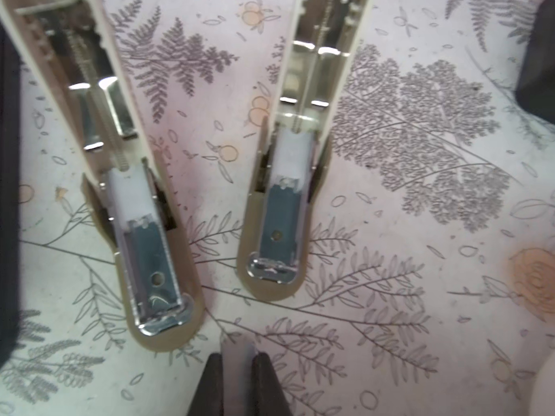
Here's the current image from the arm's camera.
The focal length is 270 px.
**teleop check: sideways distance from claw to the beige stapler located at column 51, row 13?**
Left by 4.4 cm.

**How much should the hand move up or down, in its own frame, to line up with the beige stapler located at column 51, row 13?**
Up by 9.8 cm.

